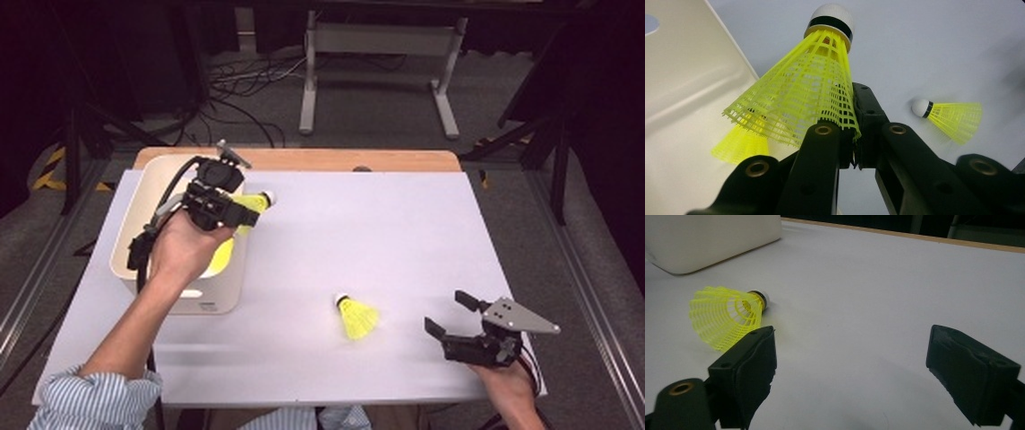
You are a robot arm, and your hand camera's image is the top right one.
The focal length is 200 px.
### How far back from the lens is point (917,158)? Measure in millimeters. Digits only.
62

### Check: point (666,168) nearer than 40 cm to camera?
yep

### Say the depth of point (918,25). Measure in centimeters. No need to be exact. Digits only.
34

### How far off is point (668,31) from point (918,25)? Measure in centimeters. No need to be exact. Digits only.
35

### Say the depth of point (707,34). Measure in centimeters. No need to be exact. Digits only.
22

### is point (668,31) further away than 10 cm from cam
yep

